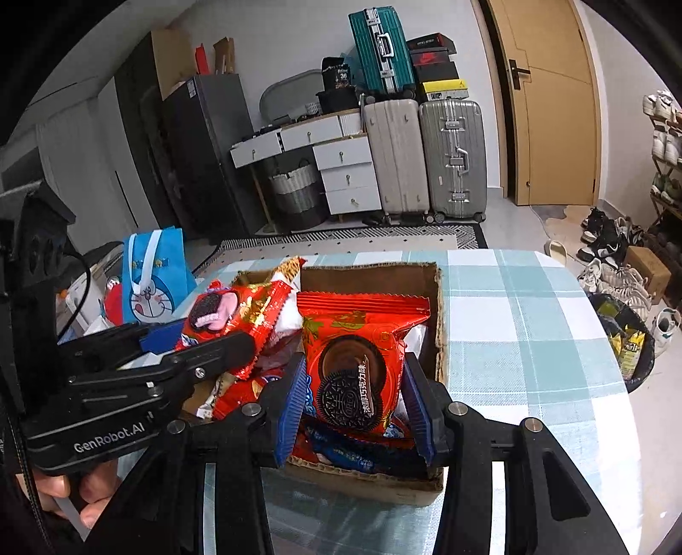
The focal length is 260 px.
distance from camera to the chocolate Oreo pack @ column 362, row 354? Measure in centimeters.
10.9 cm
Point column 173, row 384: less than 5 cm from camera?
no
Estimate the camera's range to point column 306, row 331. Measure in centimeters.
12.5 cm
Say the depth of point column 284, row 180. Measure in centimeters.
167.1 cm
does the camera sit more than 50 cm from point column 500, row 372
no
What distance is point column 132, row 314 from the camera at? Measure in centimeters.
48.1 cm
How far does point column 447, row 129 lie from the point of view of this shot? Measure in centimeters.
122.4 cm
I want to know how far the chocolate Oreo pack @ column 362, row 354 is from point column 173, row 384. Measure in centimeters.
8.5 cm
